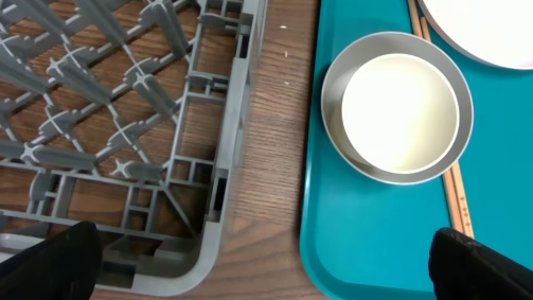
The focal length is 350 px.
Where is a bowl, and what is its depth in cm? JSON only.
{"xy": [391, 70], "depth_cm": 22.2}
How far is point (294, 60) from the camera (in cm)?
31.6
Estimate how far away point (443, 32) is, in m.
0.309
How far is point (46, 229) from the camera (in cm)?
25.1
